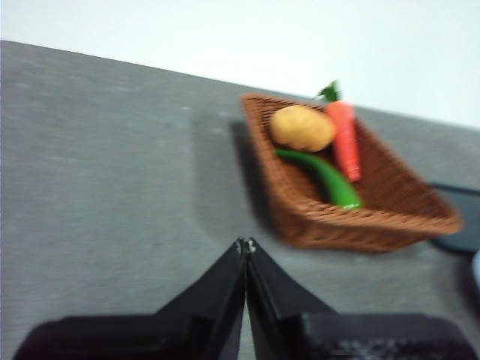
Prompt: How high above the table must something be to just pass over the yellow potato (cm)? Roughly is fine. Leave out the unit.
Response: 7

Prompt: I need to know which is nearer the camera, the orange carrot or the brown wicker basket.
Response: brown wicker basket

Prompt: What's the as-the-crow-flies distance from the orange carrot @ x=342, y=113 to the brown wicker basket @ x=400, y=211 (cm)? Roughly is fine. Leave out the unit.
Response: 18

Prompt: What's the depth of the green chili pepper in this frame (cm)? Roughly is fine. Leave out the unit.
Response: 36

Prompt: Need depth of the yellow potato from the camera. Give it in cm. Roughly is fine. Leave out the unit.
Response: 47

